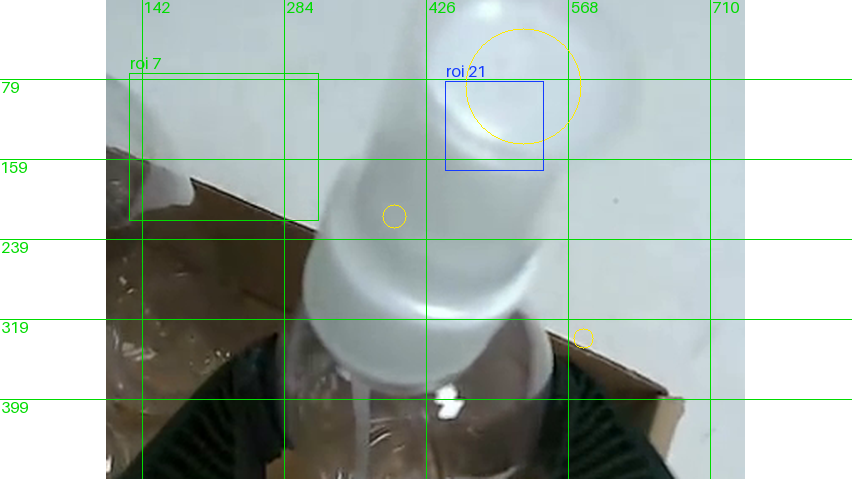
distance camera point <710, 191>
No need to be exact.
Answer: It's roughly 24cm from the lens.
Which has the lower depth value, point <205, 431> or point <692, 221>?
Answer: Looks like point <205, 431>.
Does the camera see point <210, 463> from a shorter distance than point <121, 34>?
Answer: yes
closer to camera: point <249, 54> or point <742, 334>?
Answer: Looks like point <742, 334>.
